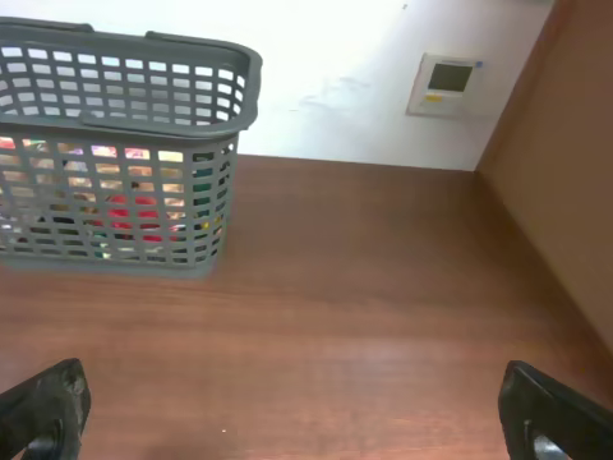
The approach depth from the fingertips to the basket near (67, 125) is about 347 mm.
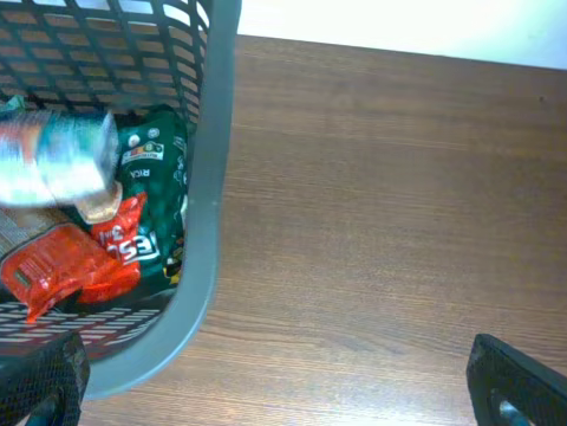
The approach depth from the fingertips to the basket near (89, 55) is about 330 mm.
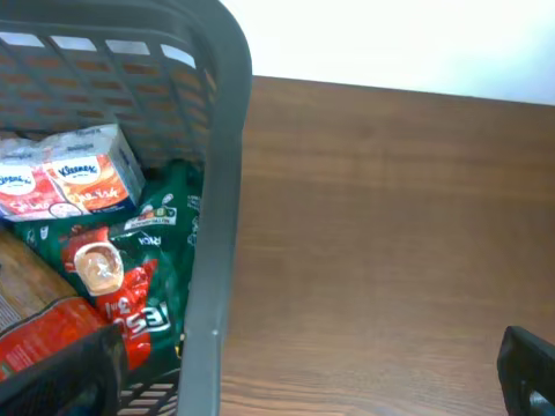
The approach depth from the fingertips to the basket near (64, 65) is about 227 mm.
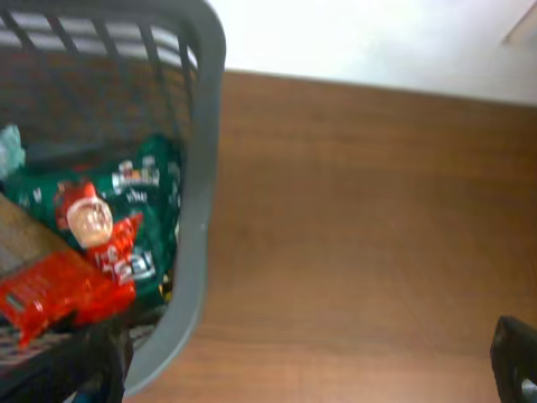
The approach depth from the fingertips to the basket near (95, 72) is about 309 mm.
